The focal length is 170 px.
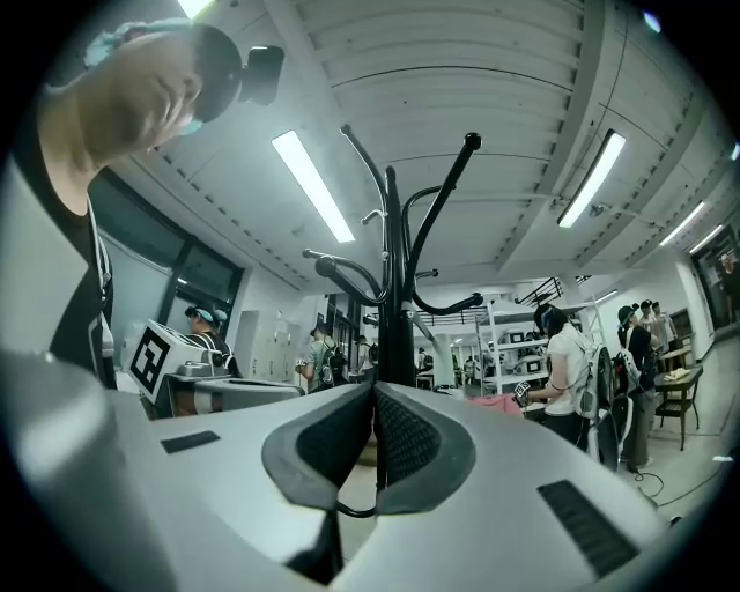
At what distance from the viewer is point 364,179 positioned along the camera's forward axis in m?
1.418

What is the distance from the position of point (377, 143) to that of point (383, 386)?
1.648 meters

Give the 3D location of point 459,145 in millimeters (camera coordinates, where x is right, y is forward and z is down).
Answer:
(696, 1064, -1233)

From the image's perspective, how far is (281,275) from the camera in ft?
9.652

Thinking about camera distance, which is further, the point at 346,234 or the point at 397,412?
the point at 346,234

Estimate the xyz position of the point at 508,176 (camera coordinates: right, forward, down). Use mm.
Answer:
(1272, 1209, -1143)

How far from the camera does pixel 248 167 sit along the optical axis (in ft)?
4.015

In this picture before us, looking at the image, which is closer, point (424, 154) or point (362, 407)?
point (362, 407)

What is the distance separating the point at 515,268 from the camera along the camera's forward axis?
7.996ft

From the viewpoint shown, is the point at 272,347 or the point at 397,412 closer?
the point at 397,412

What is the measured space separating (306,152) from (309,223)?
3.867 feet

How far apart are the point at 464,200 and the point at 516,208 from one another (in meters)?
0.670

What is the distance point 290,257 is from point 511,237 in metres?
3.368

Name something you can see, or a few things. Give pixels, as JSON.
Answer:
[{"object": "rack", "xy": [398, 289]}]

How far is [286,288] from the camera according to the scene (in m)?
3.129

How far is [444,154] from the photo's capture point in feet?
3.817

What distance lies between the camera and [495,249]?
7.346 ft

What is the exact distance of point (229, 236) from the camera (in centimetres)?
190.1
